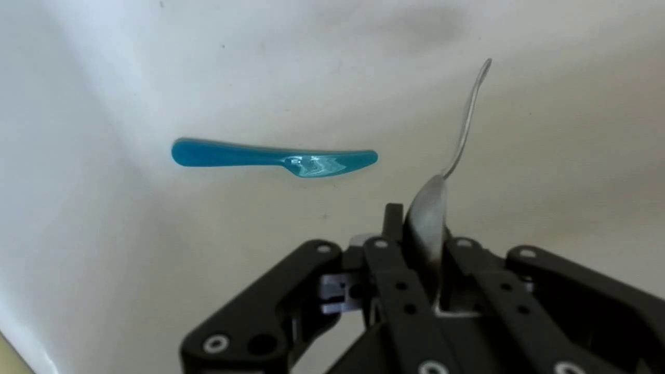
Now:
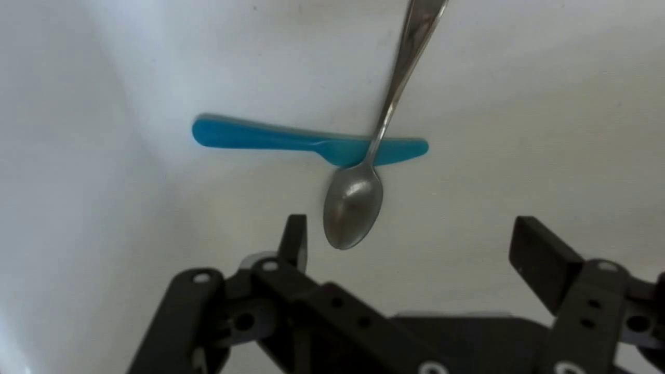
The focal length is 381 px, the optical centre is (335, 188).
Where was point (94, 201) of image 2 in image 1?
[94, 225]
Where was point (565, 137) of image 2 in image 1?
[489, 142]
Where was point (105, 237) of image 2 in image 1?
[106, 254]
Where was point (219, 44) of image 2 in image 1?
[191, 78]
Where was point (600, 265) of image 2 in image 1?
on the gripper
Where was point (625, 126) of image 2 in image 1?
[535, 131]
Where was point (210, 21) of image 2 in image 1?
[182, 58]
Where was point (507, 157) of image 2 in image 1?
[444, 161]
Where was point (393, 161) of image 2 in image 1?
[349, 170]
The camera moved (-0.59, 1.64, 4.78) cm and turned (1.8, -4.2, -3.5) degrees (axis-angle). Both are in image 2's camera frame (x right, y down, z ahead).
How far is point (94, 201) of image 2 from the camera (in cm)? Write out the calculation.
Match in image 1: (94, 225)
Lens distortion: small
Corrected for the turn = (94, 225) rotated by (-1.8, 4.2, 3.5) degrees = (129, 222)
Shift in x = 129 - 94 = 35 px
Pixels from centre = 129 - 335 = -206 px
Depth = (focal length * move right - pixels from centre * move ahead) / shift = (381 * (-0.59) - (-206) * 4.78) / 35 = (-224.79 - (-984.68)) / 35 = 759.89 / 35 = 21.7 cm
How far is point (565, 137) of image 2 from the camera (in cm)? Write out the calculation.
Match in image 1: (489, 142)
Lens distortion: small
Corrected for the turn = (489, 142) rotated by (-1.8, 4.2, 3.5) degrees = (524, 163)
Shift in x = 524 - 565 = -41 px
Pixels from centre = 524 - 335 = 189 px
Depth = (focal length * move right - pixels from centre * move ahead) / shift = (381 * (-0.59) - 189 * 4.78) / (-41) = (-224.79 - 903.42) / (-41) = -1128.21 / (-41) = 27.5 cm
